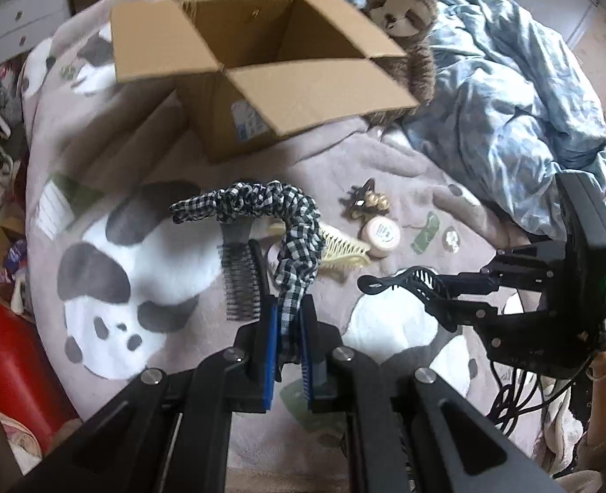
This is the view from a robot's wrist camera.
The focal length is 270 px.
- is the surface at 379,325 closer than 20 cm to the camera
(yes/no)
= No.
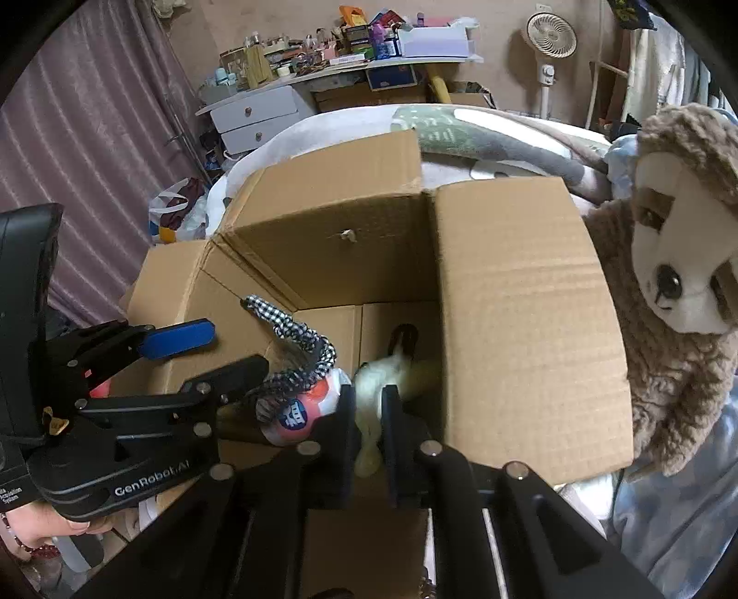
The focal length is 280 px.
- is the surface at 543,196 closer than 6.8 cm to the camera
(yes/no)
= No.
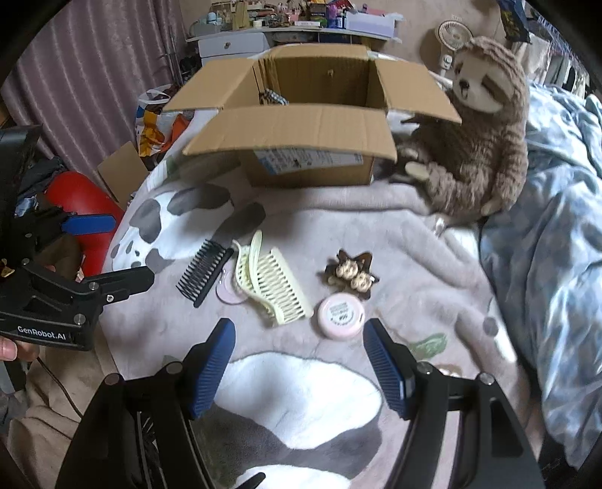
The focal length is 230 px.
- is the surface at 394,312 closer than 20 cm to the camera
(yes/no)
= No.
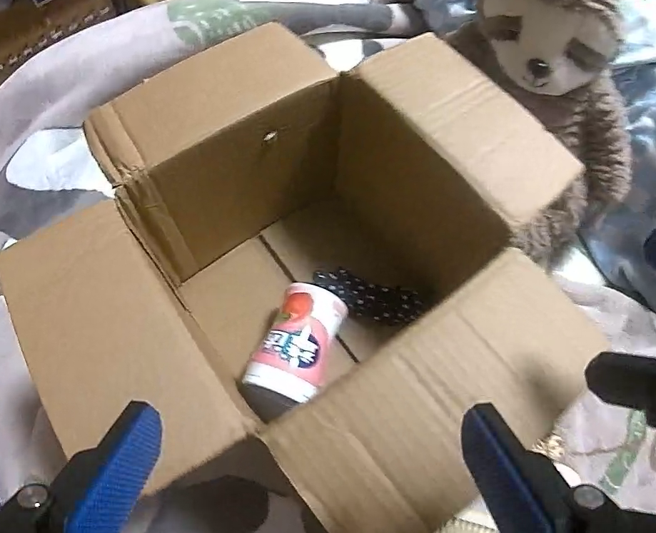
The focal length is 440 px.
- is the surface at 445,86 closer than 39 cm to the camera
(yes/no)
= Yes.
